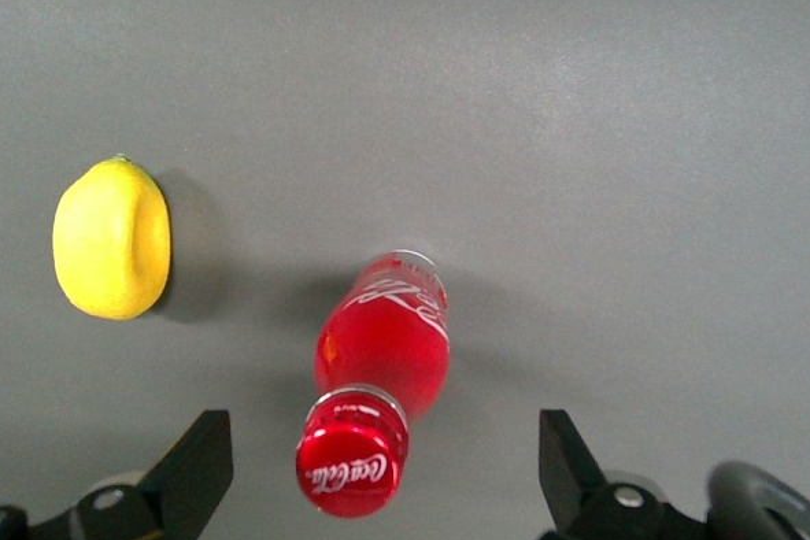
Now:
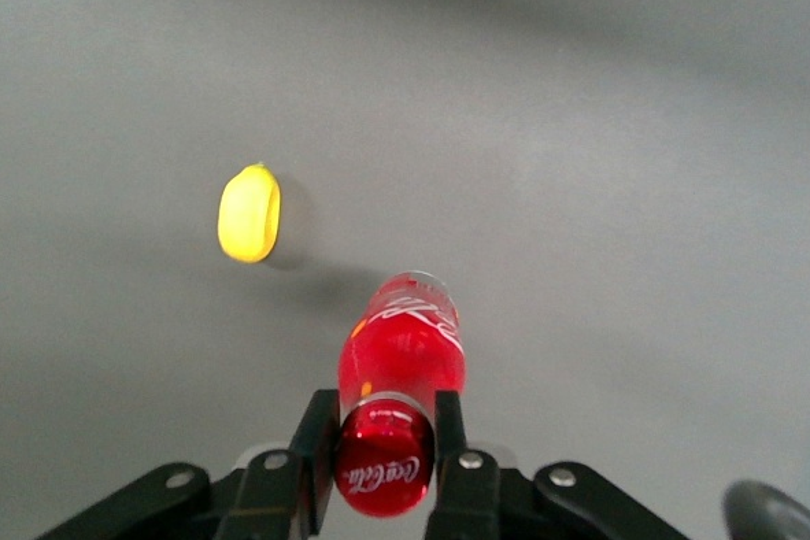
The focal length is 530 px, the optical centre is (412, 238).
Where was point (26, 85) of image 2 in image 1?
out of view
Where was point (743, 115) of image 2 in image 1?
out of view
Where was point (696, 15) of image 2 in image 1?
out of view
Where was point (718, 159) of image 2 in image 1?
out of view
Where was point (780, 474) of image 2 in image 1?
out of view
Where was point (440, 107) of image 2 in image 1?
[404, 30]
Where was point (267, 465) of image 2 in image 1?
on the gripper
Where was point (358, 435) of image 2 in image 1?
moved
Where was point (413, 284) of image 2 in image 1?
moved
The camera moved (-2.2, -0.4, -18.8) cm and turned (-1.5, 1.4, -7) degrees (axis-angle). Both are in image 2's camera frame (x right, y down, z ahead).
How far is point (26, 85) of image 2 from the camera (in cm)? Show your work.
In image 1: out of view, so can't triangulate
Estimated depth ≈ 47.9 cm
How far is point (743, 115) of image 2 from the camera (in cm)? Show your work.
In image 1: out of view, so can't triangulate
Estimated depth ≈ 47.2 cm
